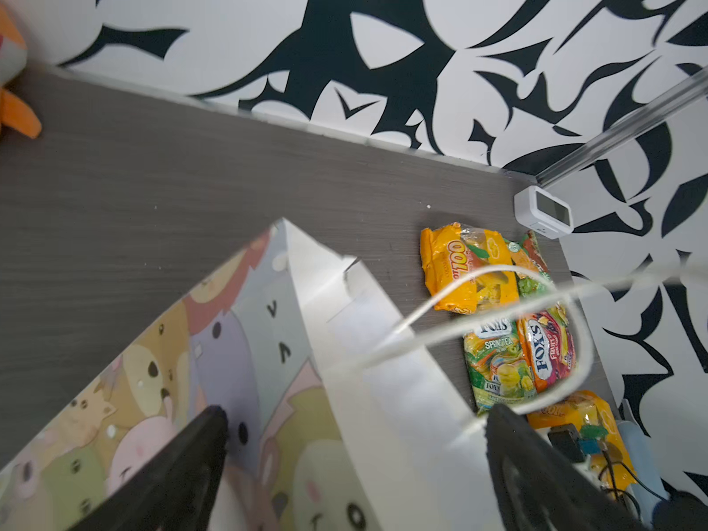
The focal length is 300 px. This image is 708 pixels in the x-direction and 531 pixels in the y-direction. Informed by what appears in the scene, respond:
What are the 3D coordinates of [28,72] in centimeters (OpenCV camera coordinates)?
(-38.9, -21.5, 34.5)

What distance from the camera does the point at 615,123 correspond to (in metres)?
0.66

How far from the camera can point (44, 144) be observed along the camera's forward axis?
13.07 inches

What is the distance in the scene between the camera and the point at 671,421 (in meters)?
0.60

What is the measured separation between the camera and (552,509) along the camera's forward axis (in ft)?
0.22

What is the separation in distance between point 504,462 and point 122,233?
0.41m

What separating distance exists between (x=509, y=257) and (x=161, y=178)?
557mm

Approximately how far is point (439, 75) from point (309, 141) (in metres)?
0.24

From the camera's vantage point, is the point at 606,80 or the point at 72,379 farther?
the point at 606,80

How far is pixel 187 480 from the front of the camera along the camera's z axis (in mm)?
75

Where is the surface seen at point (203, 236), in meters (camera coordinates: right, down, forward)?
(-0.192, -0.036, 0.378)

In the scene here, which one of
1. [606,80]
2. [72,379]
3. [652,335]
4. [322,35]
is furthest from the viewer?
[652,335]

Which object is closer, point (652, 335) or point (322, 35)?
point (322, 35)

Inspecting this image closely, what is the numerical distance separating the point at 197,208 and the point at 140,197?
0.06 meters

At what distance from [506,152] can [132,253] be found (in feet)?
2.46

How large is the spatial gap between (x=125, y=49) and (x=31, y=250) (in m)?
0.26

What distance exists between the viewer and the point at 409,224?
534 millimetres

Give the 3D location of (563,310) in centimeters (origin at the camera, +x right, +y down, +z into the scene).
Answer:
(42.0, 8.4, 60.1)

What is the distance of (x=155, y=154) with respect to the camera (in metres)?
0.38

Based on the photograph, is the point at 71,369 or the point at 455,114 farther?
the point at 455,114

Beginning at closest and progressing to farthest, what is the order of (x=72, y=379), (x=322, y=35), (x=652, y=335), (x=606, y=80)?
(x=72, y=379) → (x=322, y=35) → (x=606, y=80) → (x=652, y=335)

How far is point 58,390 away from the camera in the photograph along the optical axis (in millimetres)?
282

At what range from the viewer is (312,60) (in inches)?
16.79
